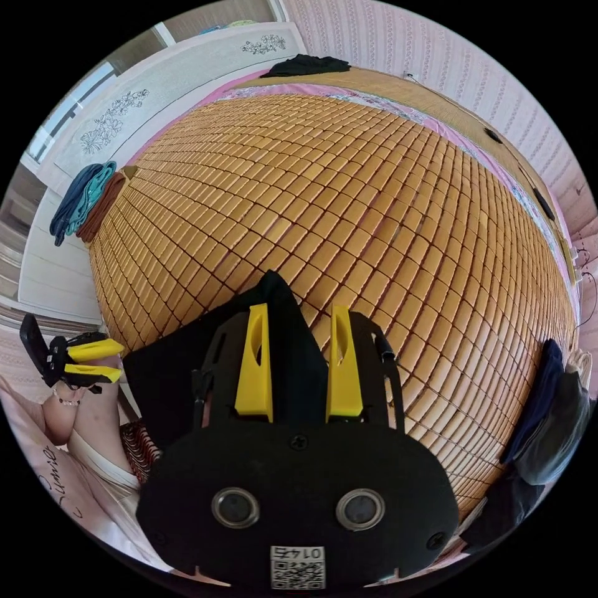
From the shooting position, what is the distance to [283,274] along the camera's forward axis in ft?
0.62

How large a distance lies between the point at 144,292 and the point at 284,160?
0.31m

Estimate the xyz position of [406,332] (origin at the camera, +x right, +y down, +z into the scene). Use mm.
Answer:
(114, 30, 159)

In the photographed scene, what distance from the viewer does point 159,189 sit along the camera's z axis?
0.869 feet

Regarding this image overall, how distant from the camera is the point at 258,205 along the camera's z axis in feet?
0.70

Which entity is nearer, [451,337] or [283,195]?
[451,337]

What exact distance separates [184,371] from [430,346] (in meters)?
0.28

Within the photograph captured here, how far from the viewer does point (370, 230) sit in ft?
0.61

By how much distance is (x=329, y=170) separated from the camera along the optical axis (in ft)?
0.69

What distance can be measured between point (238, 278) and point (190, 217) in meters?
0.15

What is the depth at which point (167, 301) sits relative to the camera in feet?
0.67

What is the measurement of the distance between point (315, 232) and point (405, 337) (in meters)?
0.15

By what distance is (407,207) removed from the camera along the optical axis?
18.5 centimetres

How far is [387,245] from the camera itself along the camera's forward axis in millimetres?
181

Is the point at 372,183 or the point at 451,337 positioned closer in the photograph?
the point at 451,337

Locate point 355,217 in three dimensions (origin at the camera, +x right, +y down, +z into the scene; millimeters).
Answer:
(72, -106, 192)

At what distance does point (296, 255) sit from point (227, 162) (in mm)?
250

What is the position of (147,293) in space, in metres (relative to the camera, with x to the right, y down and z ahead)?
(-0.233, -0.016, 0.213)

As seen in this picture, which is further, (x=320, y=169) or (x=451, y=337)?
(x=320, y=169)

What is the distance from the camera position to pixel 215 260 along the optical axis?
0.671 feet

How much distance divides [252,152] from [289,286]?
272 millimetres
